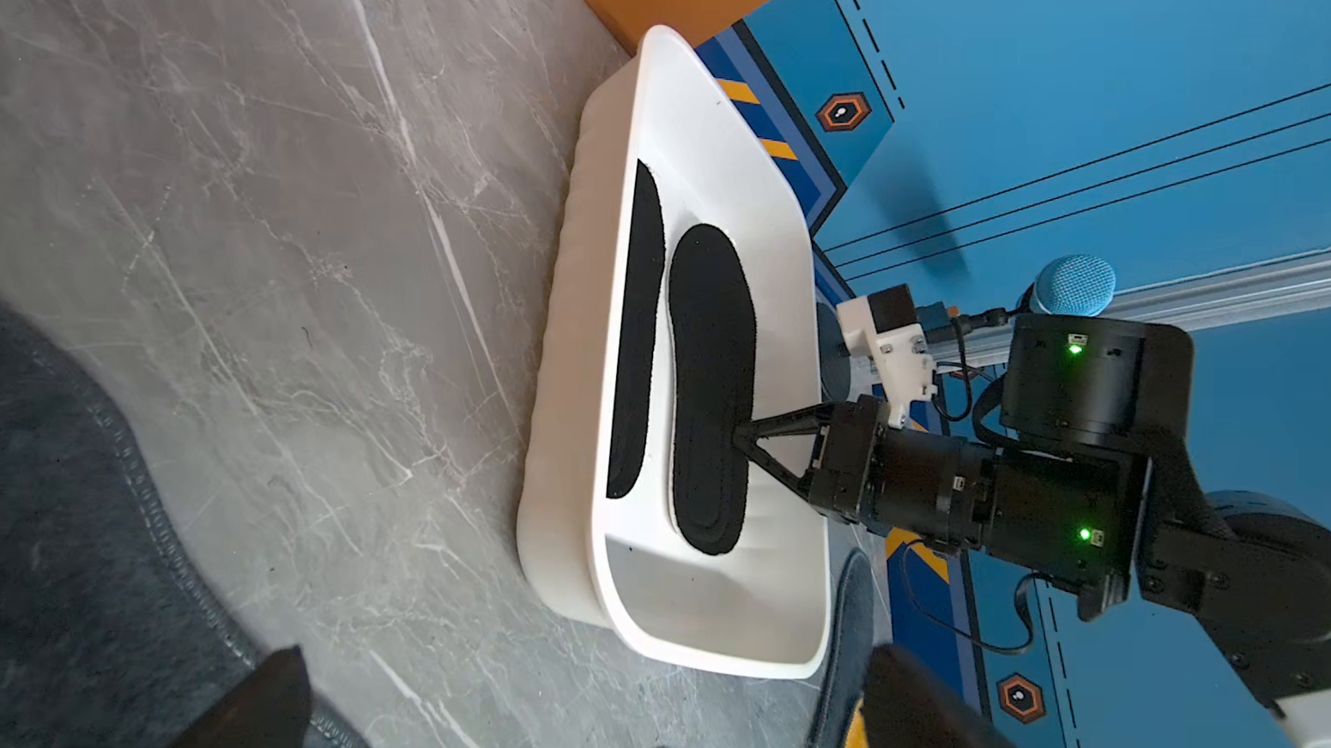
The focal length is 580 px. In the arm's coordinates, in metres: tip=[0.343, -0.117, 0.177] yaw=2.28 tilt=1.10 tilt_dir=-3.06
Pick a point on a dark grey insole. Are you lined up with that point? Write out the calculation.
Dark grey insole: at (11, 637)
Spot straight below the gripper: (235, 624)
Offset right in the picture ~ -0.055 m
Offset up in the picture ~ -0.001 m
Picture right, in the arm's axes = (cos(yaw), sin(yaw)) = (cos(2.28), sin(2.28)) = (-0.651, 0.759)
Picture up, in the arm's axes = (-sin(yaw), cos(yaw)) = (-0.759, -0.651)
Move = offset right * picture right + offset up * picture up = -0.055 * (-0.651, 0.759) + (-0.001) * (-0.759, -0.651) = (0.037, -0.041) m
Target = tip + move = (0.343, -0.117) + (0.037, -0.041) = (0.380, -0.158) m
Length of the move = sqrt(0.037**2 + (-0.041)**2) = 0.055 m
Lined up (within 0.02 m)? 0.055 >= 0.02, so no
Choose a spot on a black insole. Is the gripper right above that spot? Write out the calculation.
Black insole: at (709, 298)
Spot straight below the gripper: (235, 624)
Offset right in the picture ~ 0.297 m
Offset up in the picture ~ 0.206 m
Picture right, in the arm's axes = (cos(yaw), sin(yaw)) = (cos(2.28), sin(2.28)) = (-0.651, 0.759)
Picture up, in the arm's axes = (-sin(yaw), cos(yaw)) = (-0.759, -0.651)
Move = offset right * picture right + offset up * picture up = 0.297 * (-0.651, 0.759) + 0.206 * (-0.759, -0.651) = (-0.350, 0.091) m
Target = tip + move = (0.343, -0.117) + (-0.350, 0.091) = (-0.007, -0.026) m
Length of the move = sqrt((-0.350)**2 + 0.091**2) = 0.362 m
Lined up (within 0.02 m)? 0.362 >= 0.02, so no
